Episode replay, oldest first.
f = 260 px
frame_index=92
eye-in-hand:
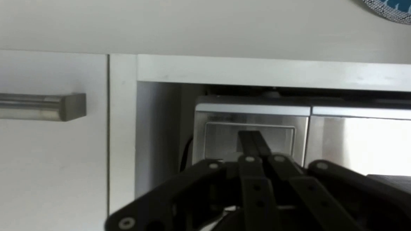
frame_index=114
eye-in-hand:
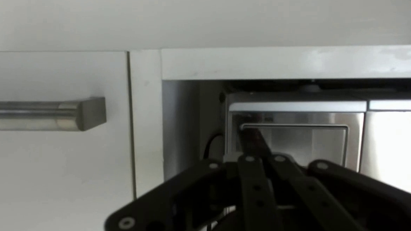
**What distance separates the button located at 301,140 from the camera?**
It's roughly 163 mm from the lens.

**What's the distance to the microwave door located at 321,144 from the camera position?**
Close to 163 mm.

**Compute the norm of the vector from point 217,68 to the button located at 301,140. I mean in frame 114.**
It comes to 70 mm.

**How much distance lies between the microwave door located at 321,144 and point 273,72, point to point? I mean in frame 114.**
Estimated: 57 mm.

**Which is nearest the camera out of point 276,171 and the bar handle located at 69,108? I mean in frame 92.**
Point 276,171 sits closer.

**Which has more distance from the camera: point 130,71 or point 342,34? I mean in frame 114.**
Point 342,34 sits farther back.

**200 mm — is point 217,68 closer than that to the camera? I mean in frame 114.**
Yep

